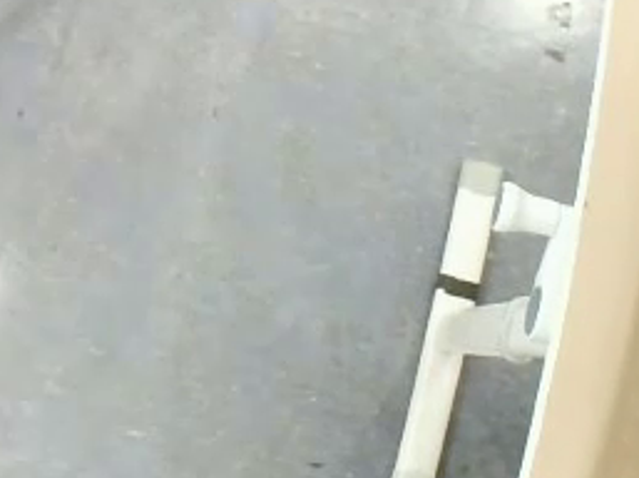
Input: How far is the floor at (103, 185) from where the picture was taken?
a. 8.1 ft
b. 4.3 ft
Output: b
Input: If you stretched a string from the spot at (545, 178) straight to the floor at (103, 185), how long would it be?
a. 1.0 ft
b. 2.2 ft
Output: b
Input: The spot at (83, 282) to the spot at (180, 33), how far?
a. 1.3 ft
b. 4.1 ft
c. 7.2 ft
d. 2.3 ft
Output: a
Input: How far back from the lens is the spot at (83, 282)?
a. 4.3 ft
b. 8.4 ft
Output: a
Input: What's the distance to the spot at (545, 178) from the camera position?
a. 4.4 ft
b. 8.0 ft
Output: a
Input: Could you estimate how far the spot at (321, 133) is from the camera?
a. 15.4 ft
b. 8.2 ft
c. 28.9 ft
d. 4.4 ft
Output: d
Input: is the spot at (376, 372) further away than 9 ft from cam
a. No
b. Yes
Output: a
